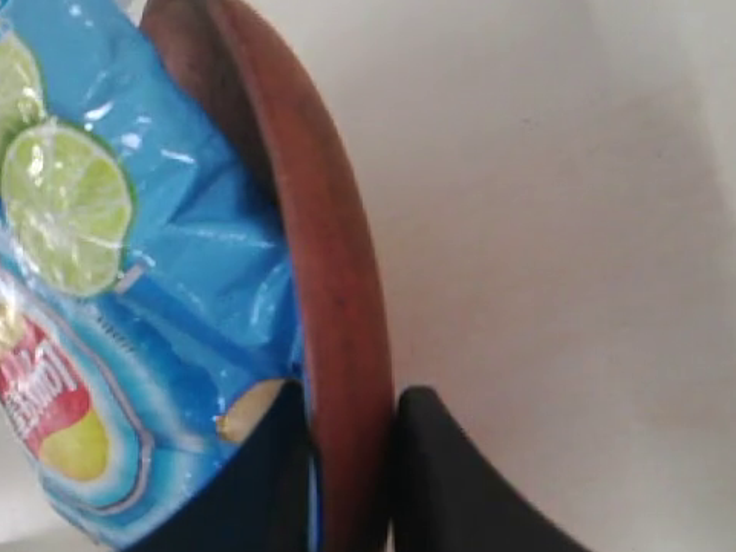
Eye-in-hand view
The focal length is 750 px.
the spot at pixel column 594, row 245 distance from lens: 6 inches
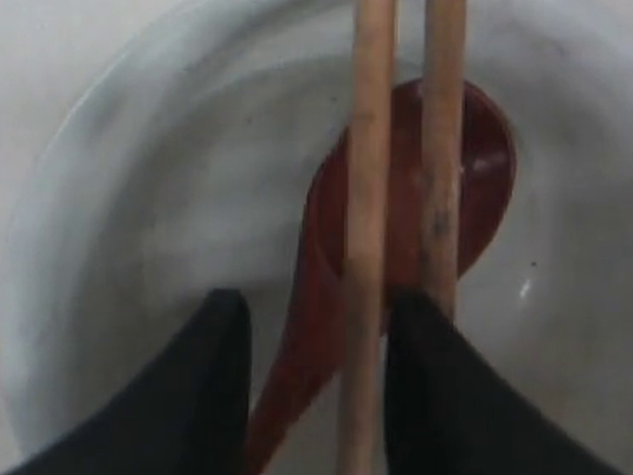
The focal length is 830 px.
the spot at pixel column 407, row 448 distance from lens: 4 inches
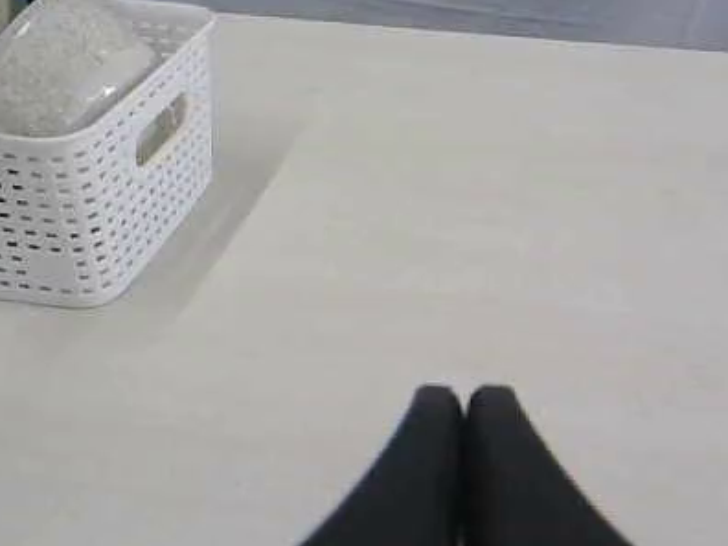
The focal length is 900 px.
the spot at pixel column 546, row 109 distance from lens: 22 inches
